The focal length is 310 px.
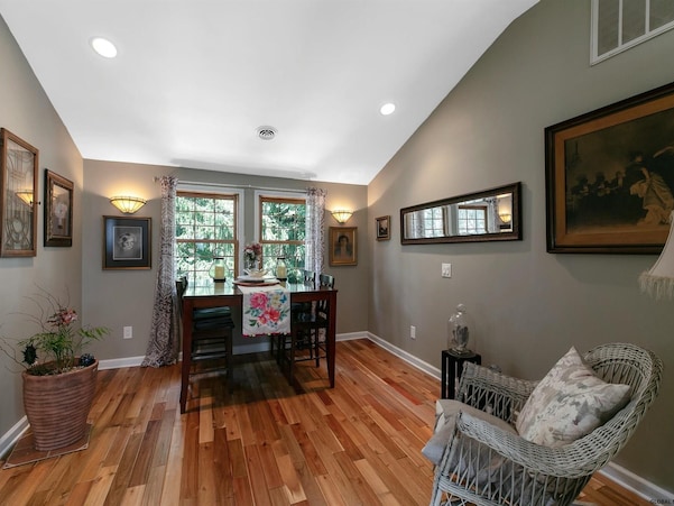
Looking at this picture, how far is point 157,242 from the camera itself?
3448mm

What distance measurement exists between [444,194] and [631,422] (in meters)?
2.23

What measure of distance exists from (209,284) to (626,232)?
3290 mm

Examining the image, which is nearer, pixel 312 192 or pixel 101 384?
pixel 101 384

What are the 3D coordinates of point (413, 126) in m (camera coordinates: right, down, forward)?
(0.82, -1.36, 3.28)

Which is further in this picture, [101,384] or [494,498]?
[101,384]

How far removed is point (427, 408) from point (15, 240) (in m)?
3.18

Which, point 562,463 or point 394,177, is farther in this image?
point 394,177

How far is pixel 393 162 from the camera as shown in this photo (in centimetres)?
377

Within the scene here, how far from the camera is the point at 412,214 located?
3.39m

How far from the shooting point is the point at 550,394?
128 cm

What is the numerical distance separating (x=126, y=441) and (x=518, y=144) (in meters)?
3.41

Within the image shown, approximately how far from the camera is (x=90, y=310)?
3.24m

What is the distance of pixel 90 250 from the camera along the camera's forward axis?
10.6 ft

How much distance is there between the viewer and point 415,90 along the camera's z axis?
2788mm

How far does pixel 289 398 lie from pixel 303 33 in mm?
2852

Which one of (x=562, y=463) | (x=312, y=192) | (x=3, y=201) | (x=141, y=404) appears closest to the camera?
(x=562, y=463)

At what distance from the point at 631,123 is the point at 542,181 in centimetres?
53

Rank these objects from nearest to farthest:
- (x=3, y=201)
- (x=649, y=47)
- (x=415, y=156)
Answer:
(x=649, y=47) → (x=3, y=201) → (x=415, y=156)

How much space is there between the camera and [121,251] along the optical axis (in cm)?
333

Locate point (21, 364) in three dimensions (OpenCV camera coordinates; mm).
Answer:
(-2140, 753, 2123)

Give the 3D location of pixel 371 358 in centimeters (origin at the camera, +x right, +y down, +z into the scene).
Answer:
(41, 123, 360)

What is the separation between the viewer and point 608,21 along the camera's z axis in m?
1.72
